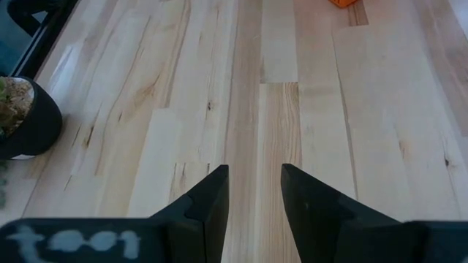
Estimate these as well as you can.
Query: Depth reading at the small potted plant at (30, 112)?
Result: 10.1 inches.
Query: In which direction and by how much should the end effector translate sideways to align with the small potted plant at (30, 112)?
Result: 9.2 inches to the left.
